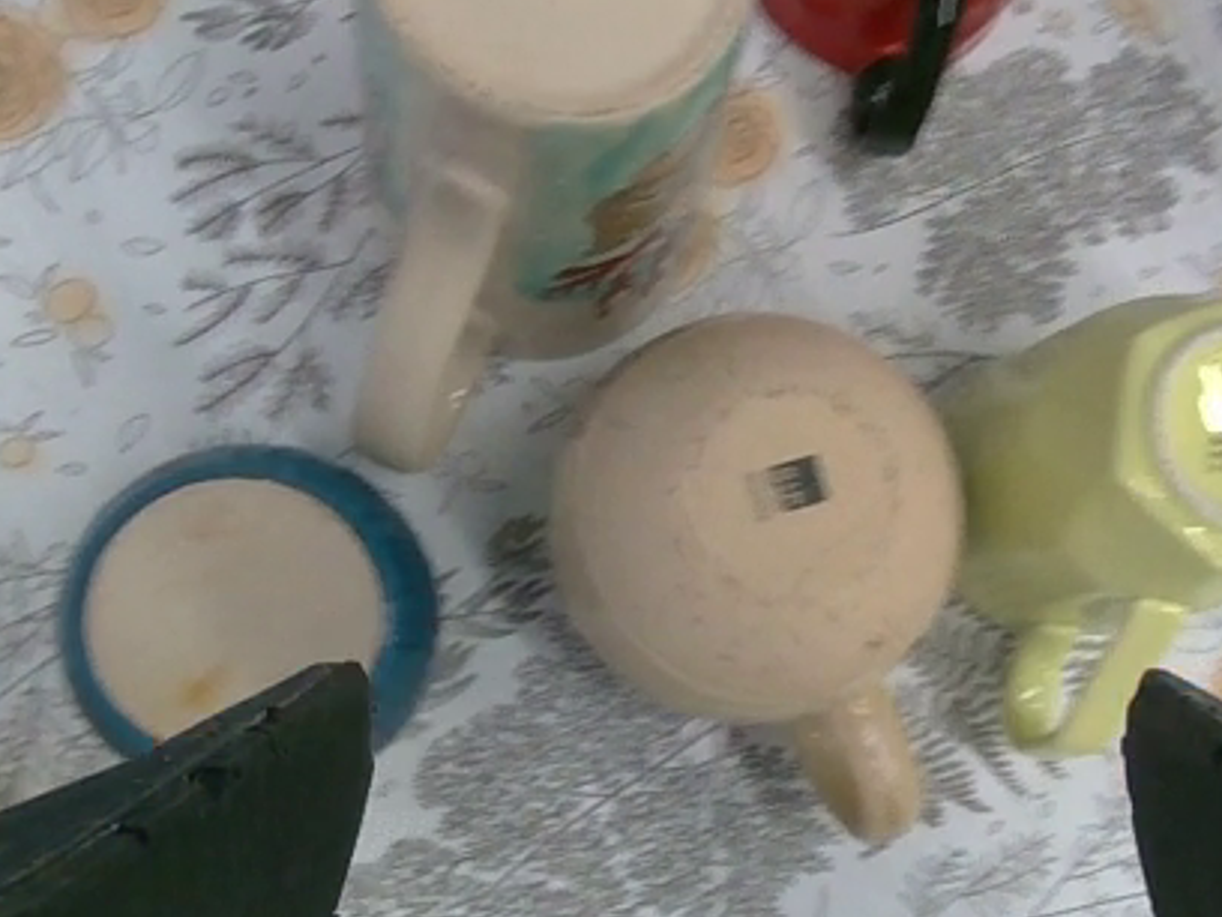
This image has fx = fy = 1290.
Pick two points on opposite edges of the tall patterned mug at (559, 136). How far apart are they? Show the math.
Physical size ≈ 7.1 cm
Edge pixels: (368, 135), (706, 137)
Size in the image = √((706 - 368)² + (137 - 135)²) = 338 px
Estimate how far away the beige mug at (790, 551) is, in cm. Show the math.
Physical size ≈ 9.3 cm
Edge pixels: (684, 712), (907, 378)
Size in the image = √((907 - 684)² + (712 - 378)²) = 402 px
Depth = focal length · physical size / size in the image = 1290 · 9.3 / 402 = 29.8 cm
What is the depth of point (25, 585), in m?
0.33
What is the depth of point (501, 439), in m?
0.36
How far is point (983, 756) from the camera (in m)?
0.38
